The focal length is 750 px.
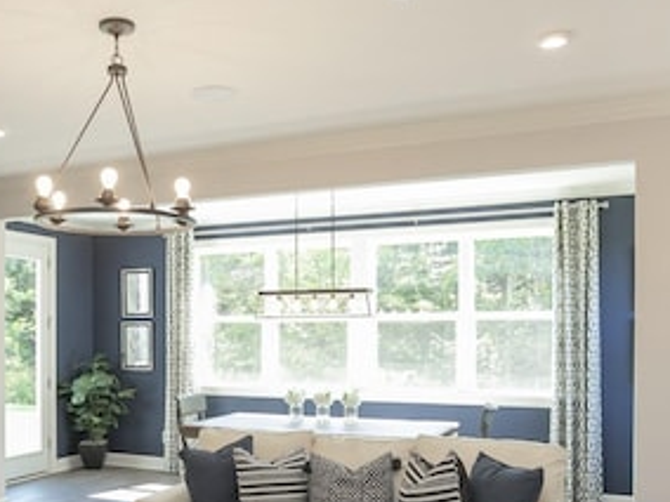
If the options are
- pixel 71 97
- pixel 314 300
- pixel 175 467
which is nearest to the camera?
pixel 71 97

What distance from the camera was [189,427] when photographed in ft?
20.4

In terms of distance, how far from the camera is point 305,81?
387 centimetres

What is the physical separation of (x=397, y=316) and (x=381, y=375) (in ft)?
2.02

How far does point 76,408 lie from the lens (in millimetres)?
7697

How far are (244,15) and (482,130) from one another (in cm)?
197

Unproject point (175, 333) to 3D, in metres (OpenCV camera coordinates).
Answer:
(-1.74, 0.90, 7.91)

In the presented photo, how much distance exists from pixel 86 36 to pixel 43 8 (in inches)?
12.0

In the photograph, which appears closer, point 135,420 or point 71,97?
point 71,97

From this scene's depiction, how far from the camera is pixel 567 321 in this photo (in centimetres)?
674

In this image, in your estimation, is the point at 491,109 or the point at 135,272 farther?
the point at 135,272

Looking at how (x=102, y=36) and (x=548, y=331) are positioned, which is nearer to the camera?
(x=102, y=36)

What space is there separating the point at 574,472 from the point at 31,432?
5.25 meters

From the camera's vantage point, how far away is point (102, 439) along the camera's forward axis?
7.78 m

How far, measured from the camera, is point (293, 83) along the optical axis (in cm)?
390

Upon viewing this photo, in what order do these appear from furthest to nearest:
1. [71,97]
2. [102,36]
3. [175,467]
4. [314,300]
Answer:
[175,467] > [314,300] > [71,97] > [102,36]

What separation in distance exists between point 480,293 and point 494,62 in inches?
152

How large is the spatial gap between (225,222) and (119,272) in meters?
1.39

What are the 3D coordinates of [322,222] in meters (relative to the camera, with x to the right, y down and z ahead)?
(-0.17, -0.27, 7.81)

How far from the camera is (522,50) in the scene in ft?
11.7

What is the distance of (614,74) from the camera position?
3.95 metres

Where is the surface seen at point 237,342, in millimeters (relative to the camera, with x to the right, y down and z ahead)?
(-1099, 1025, 8123)

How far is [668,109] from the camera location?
4.30 m
